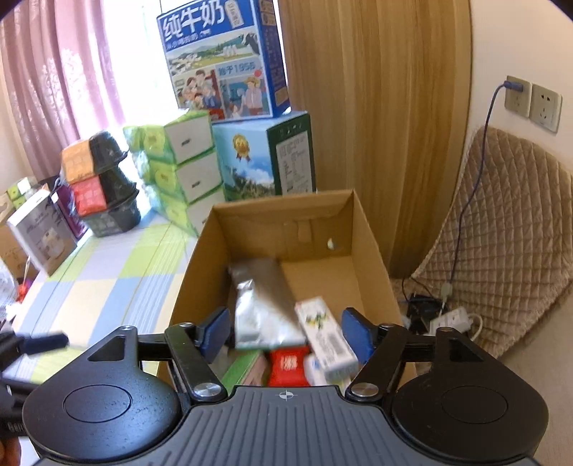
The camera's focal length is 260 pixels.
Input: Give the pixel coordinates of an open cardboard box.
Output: (286, 215)
